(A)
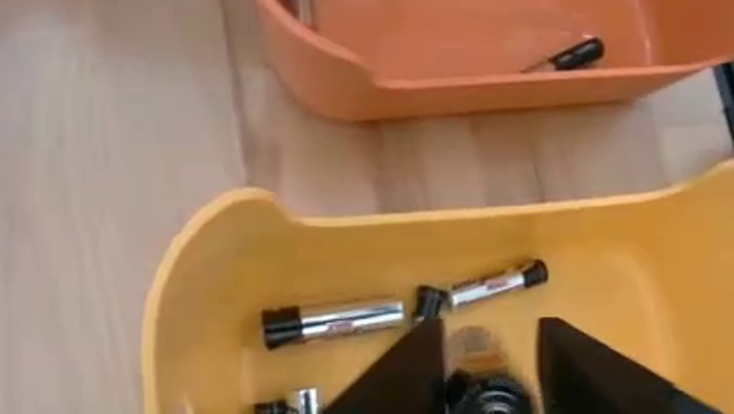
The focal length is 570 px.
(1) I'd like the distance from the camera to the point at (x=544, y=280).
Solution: ~8.9 in.
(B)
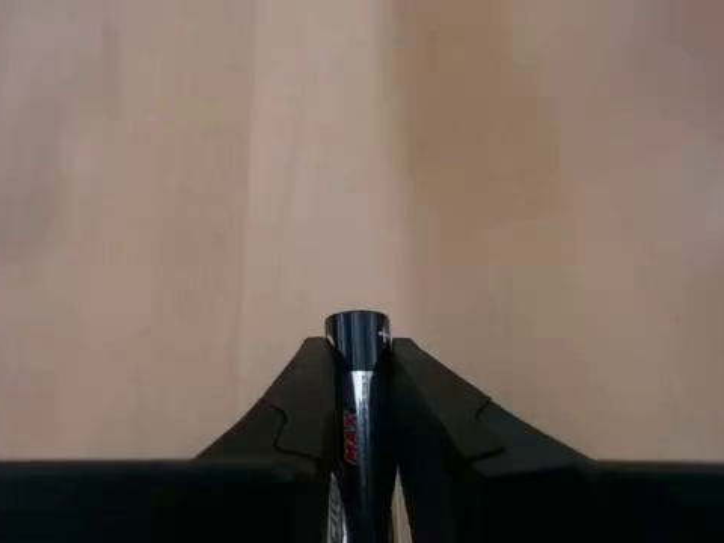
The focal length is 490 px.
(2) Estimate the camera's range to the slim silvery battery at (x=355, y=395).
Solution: ~3.7 in.
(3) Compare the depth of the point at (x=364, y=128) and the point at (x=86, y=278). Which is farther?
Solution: The point at (x=364, y=128).
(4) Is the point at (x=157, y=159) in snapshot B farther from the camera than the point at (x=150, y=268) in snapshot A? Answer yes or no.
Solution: No.
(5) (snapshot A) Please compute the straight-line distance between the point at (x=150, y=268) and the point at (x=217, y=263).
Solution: ~2.5 in.
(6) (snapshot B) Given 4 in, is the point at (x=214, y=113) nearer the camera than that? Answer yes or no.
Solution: No.
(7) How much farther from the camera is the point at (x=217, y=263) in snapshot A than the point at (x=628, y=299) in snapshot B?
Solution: 1.1 in.
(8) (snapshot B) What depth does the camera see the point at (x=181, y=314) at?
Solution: ~5.1 in.
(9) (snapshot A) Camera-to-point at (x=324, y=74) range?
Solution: ~7.3 in.
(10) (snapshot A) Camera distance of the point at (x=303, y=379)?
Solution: ~8.3 in.
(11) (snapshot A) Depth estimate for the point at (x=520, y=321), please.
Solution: ~8.9 in.
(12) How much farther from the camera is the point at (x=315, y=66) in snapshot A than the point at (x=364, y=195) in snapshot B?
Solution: 1.4 in.
